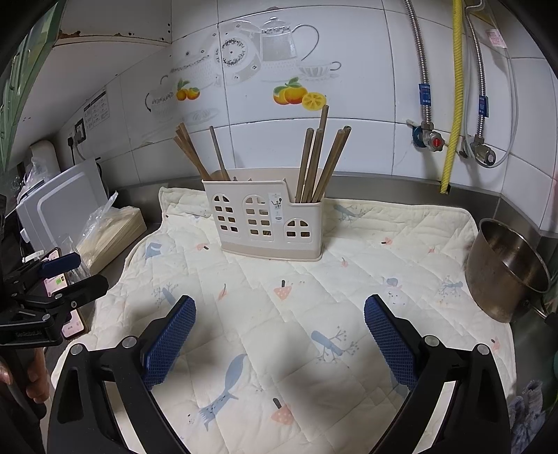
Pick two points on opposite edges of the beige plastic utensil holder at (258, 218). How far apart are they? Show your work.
Physical span: about 15.5 cm
Edge pixels: (261, 168), (263, 257)
Span in pixels = sqrt((263 - 261)^2 + (257 - 168)^2) = 89 px
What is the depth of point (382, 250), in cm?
36.1
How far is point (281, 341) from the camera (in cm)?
23.9
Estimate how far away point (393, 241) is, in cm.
37.2
